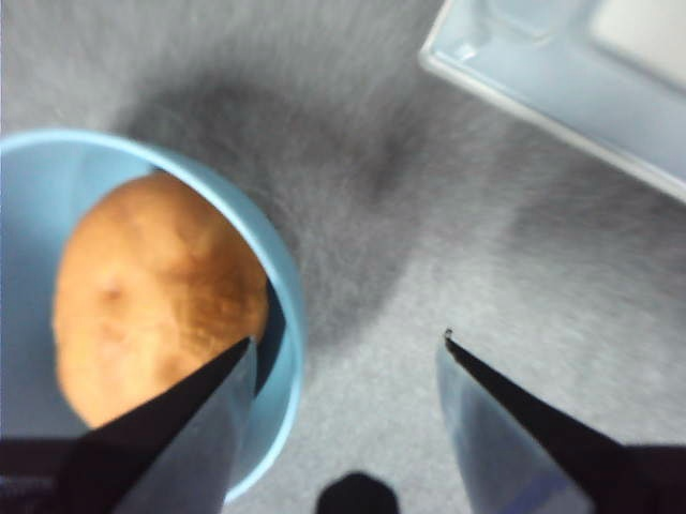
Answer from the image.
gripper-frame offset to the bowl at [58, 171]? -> left 8.8 cm, then up 4.3 cm, then forward 3.0 cm
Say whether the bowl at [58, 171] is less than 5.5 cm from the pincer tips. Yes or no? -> no
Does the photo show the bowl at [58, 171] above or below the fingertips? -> above
